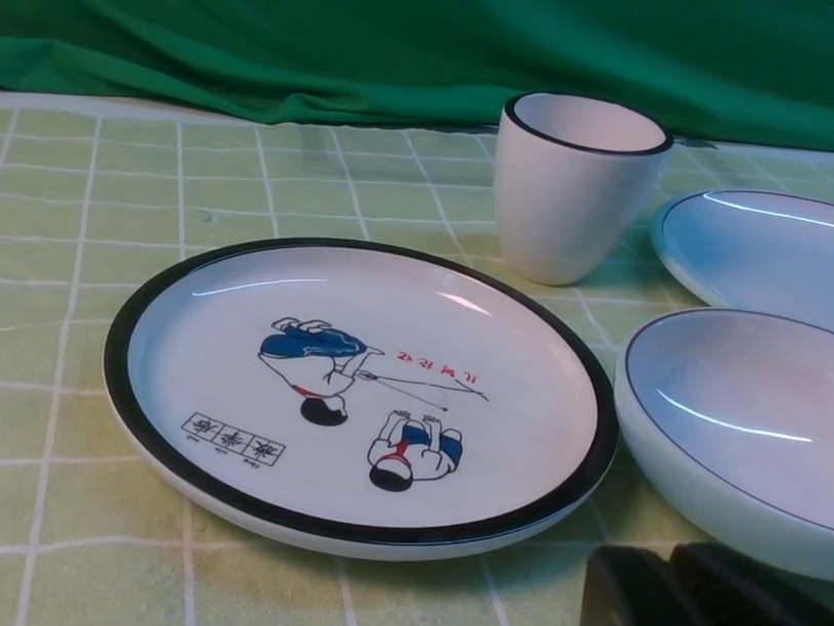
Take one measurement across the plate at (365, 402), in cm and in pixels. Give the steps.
Physical size ~ 18.2 cm
Edge pixels: (103, 367), (617, 432)
Size in the image = sqrt((617 - 103)**2 + (432 - 367)**2) = 518 px
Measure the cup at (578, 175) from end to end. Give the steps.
Physical size ~ 9.2 cm
Edge pixels: (558, 286), (592, 100)
Size in the image = sqrt((592 - 558)**2 + (286 - 100)**2) = 189 px
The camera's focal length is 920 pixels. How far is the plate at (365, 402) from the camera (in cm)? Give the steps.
Distance from the camera = focal length * physical size / size in the image = 920 * 18.2 / 518 = 32.3 cm
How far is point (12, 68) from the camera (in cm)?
56.9
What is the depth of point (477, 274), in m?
0.405
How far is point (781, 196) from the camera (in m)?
0.514
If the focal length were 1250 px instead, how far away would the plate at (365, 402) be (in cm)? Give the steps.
Distance from the camera = focal length * physical size / size in the image = 1250 * 18.2 / 518 = 43.9 cm
